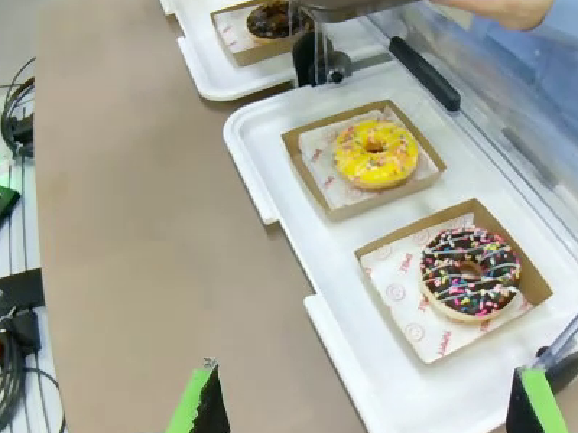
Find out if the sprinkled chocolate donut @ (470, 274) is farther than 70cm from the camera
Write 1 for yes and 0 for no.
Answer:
0
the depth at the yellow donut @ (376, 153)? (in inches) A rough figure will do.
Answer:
Looks like 22in.
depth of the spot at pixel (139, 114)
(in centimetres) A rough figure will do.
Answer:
It's about 69cm away.
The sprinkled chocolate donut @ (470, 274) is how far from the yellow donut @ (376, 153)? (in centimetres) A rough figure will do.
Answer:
roughly 18cm
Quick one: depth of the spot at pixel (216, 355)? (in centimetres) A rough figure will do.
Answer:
Maybe 47cm.
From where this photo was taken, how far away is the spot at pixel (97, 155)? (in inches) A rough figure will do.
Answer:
The camera is 26in from the spot at pixel (97, 155).
